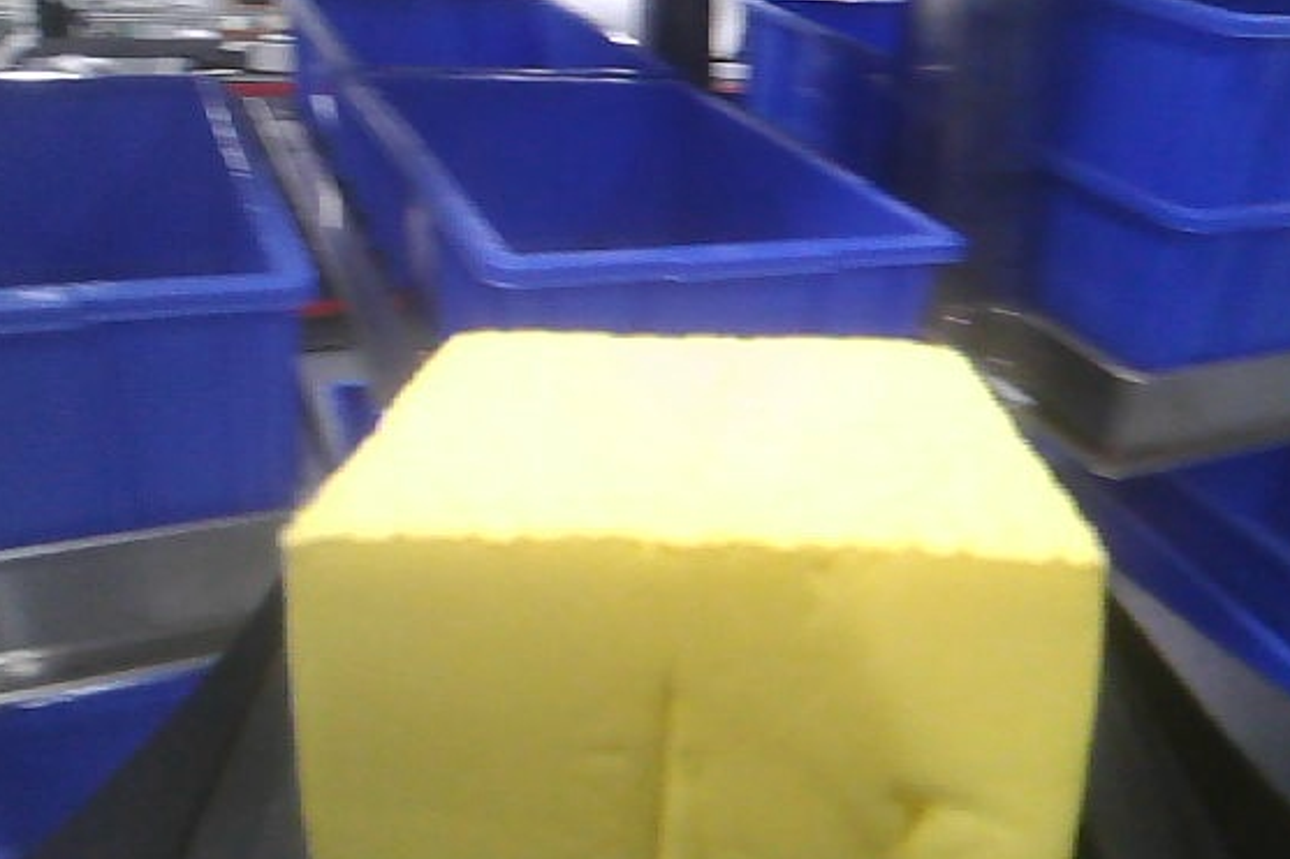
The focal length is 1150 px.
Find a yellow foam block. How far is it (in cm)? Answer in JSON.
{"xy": [677, 626], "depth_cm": 7.6}
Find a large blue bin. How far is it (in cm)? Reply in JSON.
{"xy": [1207, 84], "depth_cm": 79.2}
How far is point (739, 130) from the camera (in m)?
1.045
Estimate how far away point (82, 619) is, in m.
0.683
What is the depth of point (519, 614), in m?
0.076
